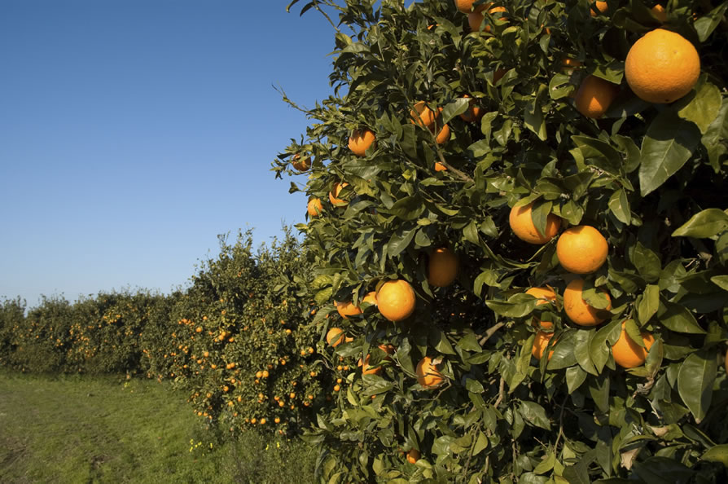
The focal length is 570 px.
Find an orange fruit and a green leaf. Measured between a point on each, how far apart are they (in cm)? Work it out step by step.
Orange fruit: pixel (662, 67), depth ≈ 58.6 cm
Green leaf: pixel (665, 149), depth ≈ 61.5 cm
Gap across the image ≈ 8.2 cm
Depth gap = 61.5 - 58.6 = 2.9 cm
Distance = √(gap across the image² + depth gap²) = √(8.2² + 2.9²) = 8.7 cm
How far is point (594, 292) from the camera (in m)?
0.71
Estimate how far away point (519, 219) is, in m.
0.76
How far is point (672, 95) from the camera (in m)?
0.60
